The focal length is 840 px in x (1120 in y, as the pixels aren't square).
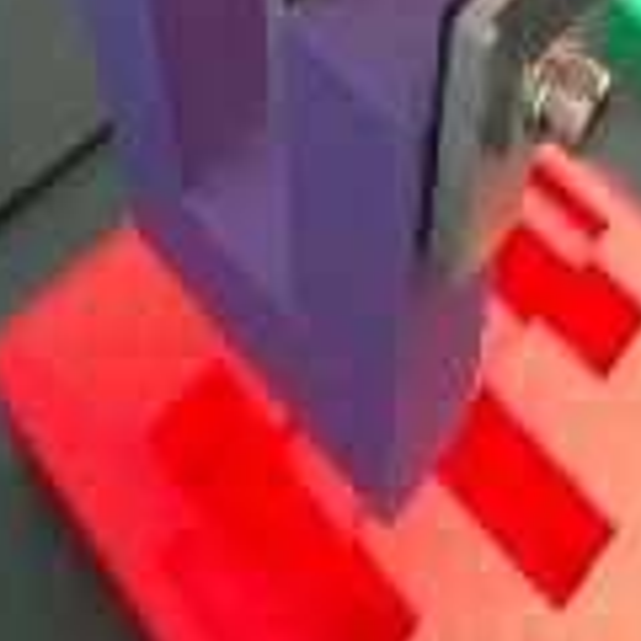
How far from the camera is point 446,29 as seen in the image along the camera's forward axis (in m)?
0.118

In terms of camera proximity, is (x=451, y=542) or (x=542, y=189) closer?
(x=451, y=542)

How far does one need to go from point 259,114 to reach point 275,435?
0.107 meters

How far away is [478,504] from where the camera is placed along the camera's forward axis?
1.111 feet

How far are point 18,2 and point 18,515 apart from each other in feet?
0.619

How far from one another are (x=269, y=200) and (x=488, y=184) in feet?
0.303

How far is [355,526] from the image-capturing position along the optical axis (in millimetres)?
291

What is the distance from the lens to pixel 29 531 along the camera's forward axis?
339 millimetres

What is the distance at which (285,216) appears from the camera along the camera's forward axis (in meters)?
0.210

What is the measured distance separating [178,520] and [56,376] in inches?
2.57

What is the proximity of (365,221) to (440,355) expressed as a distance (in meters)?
0.039

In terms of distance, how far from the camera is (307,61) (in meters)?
0.138

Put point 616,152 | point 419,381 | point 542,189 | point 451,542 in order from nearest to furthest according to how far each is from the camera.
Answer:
point 419,381, point 451,542, point 542,189, point 616,152

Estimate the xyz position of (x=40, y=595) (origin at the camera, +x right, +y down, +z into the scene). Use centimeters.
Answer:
(-10.9, 8.0, 32.7)

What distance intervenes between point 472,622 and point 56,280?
23.3 centimetres

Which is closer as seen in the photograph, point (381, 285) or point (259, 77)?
point (381, 285)

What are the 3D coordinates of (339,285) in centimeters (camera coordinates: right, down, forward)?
(0.4, -0.5, 16.7)

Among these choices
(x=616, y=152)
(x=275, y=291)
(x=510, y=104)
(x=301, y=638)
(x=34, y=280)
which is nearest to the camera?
(x=510, y=104)

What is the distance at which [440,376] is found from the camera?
0.183 m

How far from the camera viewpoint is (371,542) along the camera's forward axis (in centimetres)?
28.1

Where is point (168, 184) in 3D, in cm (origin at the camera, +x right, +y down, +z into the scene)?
(-3.9, -2.6, 21.4)

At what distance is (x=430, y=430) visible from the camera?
19.6cm

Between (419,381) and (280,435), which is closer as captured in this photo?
(419,381)
